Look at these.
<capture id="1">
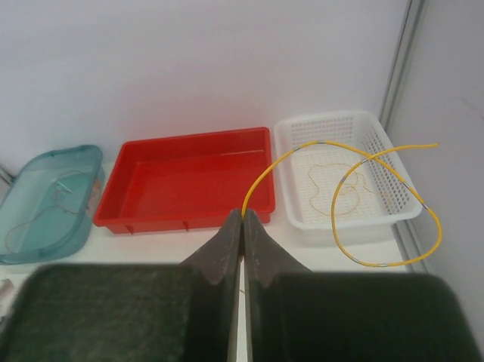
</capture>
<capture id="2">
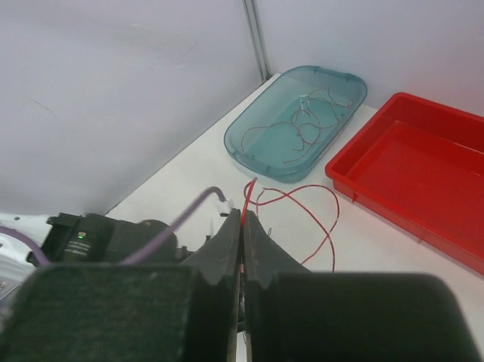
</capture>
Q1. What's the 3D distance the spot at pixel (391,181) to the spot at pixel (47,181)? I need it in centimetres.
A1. ~82.0 cm

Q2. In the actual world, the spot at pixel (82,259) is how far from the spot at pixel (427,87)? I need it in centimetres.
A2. ~73.2 cm

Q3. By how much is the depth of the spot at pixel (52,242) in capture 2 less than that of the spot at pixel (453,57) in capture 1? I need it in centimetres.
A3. 20.0 cm

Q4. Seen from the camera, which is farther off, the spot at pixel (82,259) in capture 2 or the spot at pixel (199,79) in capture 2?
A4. the spot at pixel (199,79) in capture 2

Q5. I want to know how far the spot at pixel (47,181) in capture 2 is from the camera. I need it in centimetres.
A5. ~72.5 cm

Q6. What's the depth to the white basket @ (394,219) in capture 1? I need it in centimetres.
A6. ~55.7 cm

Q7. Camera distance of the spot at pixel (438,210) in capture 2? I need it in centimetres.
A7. ~58.7 cm

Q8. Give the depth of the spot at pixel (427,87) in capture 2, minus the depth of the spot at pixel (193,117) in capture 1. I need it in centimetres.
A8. -17.1 cm

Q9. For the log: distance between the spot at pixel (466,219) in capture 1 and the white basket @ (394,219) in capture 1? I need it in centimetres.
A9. ~11.5 cm

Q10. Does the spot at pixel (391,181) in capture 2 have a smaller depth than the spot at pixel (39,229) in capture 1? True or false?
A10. true

